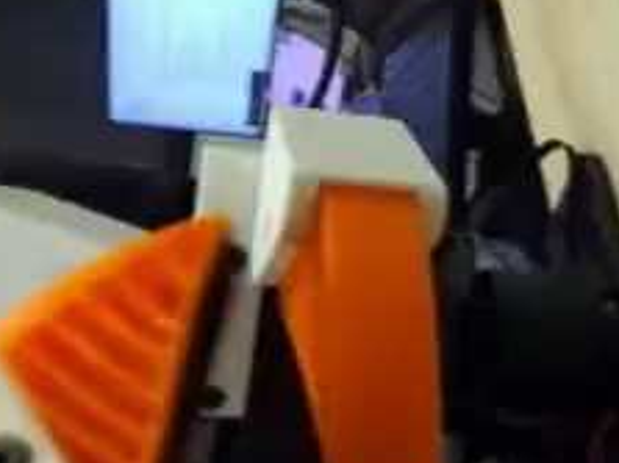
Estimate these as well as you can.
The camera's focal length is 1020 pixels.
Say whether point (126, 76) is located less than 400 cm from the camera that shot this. Yes
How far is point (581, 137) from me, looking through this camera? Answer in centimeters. Roughly 51.6 cm from the viewpoint.
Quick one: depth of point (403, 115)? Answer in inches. The camera is 37.9 in from point (403, 115).
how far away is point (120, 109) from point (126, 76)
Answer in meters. My estimate is 0.084 m.
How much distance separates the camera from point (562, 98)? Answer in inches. 21.6 in, roughly.
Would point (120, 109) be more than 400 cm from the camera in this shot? No
